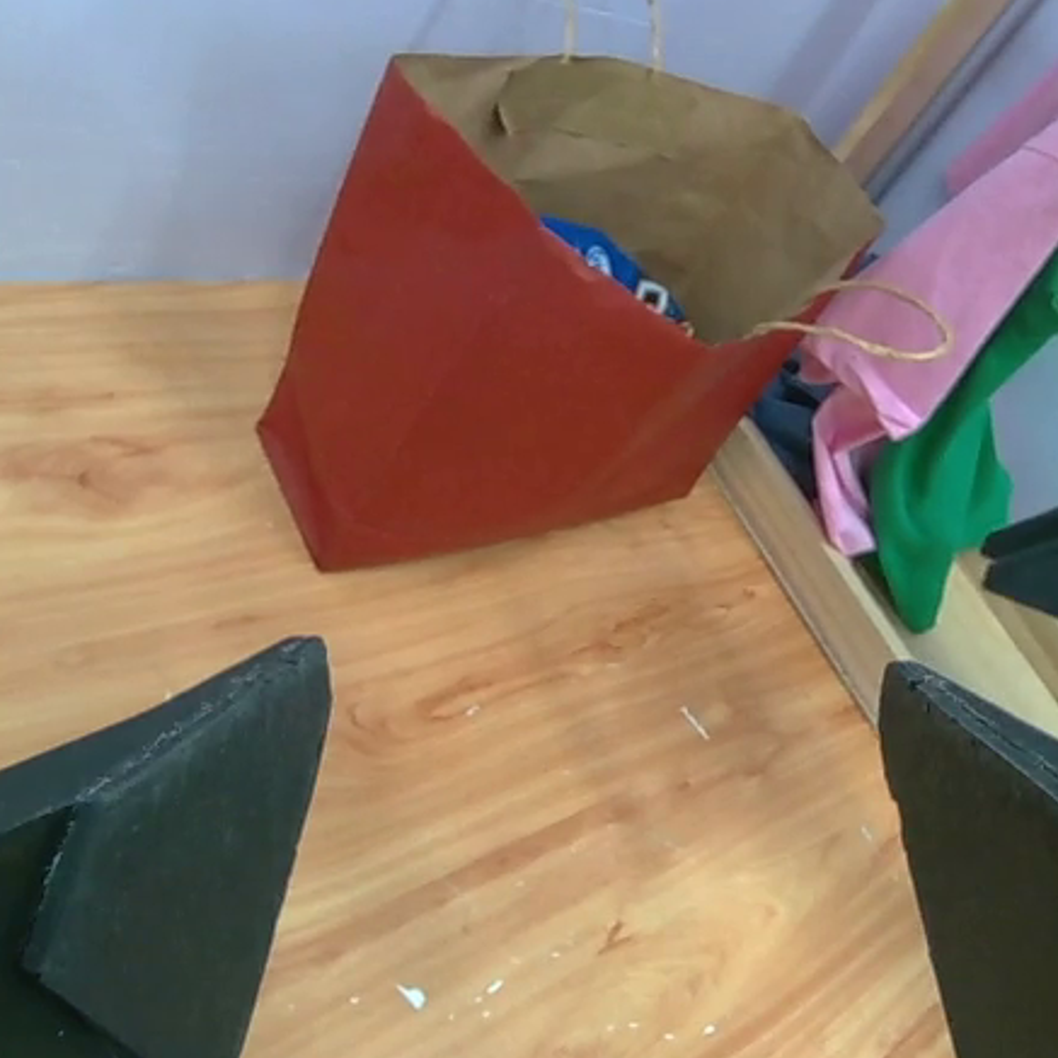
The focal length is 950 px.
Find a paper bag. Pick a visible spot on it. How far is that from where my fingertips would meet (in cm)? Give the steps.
Where the fingertips would meet: pixel (598, 664), depth ≈ 14.9 cm
Paper bag: pixel (478, 393), depth ≈ 45.9 cm
Ahead = object depth - fingertip depth = 45.9 - 14.9 = 31.0 cm
Right of the fingertips ≈ -6.0 cm
Down from the fingertips ≈ -9.3 cm
Total distance = √(ahead² + right² + down²) = √(31.0² + (-6.0)² + (-9.3)²) = 32.9 cm
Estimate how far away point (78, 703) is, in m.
0.45
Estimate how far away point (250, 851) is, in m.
0.12
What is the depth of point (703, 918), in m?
0.55
